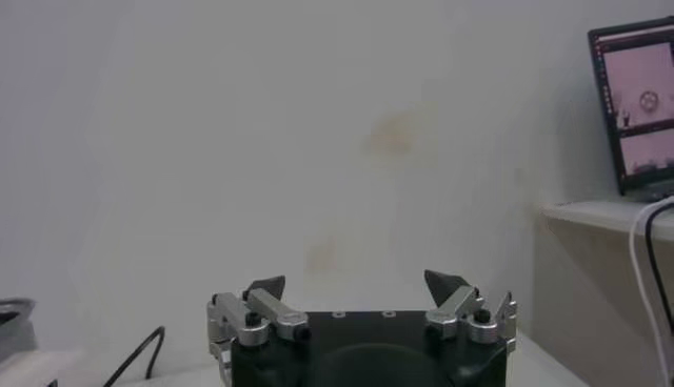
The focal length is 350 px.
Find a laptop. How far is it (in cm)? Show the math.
Pixel: (635, 105)
Endpoints: (630, 23), (630, 189)
Size in pixels = 189 - 23 = 166 px
Physical size ~ 26.1 cm
Distance = focal length * physical size / size in pixels = 350 * 26.1 / 166 = 55.0 cm
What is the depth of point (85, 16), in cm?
53.2
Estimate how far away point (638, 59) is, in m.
0.54
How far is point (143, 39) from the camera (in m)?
0.54
